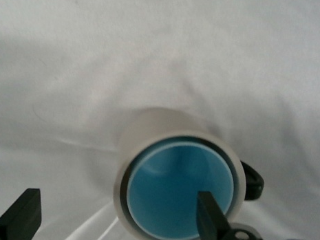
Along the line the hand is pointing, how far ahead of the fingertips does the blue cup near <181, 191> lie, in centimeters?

7.1cm

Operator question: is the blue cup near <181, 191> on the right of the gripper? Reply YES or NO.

YES

